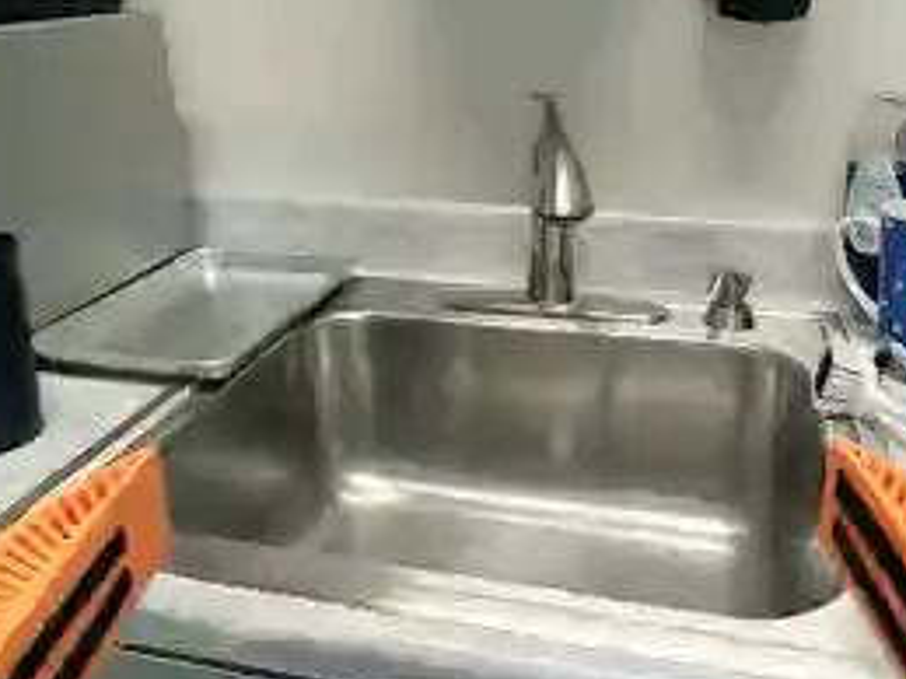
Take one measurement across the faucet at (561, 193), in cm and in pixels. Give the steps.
Physical size ~ 19.2 cm
Opposite edges: (557, 306), (564, 131)
Apparent size = sqrt((564 - 557)**2 + (306 - 131)**2) = 175 px
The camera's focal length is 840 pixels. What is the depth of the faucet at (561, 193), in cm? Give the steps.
Depth = focal length * physical size / apparent size = 840 * 19.2 / 175 = 92.2 cm
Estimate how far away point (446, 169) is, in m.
1.04
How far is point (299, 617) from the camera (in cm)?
50.0
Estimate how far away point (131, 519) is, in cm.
16.7
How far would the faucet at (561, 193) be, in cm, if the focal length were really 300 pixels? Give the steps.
Depth = focal length * physical size / apparent size = 300 * 19.2 / 175 = 32.9 cm
